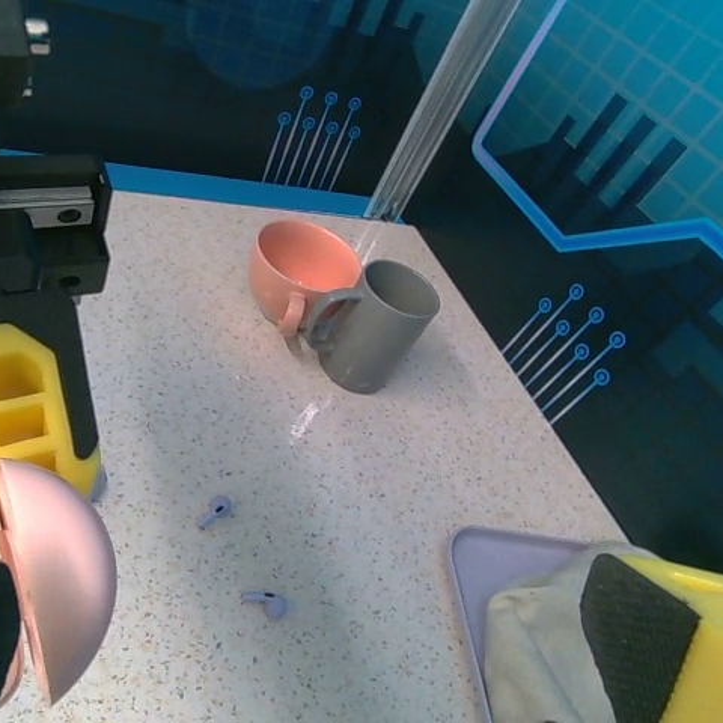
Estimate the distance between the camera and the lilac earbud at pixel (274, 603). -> Approximately 16 inches.
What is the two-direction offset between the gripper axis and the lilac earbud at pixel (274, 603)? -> Needs 1 inch left and 10 inches down to point at the lilac earbud at pixel (274, 603).
